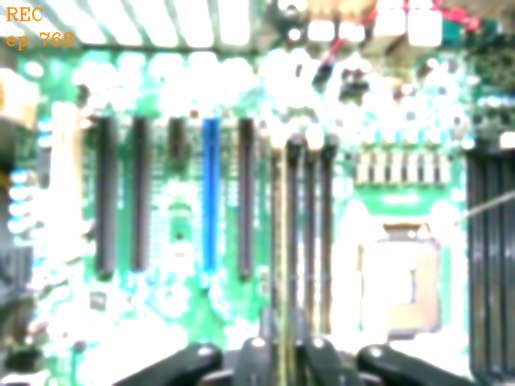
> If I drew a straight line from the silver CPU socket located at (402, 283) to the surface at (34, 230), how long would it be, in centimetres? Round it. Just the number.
23
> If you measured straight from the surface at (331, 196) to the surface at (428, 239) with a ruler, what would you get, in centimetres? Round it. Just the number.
7
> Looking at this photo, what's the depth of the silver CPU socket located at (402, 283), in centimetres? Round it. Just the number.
20
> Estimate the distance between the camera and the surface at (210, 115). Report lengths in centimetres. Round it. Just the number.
20
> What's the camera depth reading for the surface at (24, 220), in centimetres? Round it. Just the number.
18
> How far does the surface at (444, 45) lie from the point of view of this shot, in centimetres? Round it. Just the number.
21
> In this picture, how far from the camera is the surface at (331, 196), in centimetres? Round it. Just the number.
20
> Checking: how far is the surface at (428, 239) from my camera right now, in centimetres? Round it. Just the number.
20
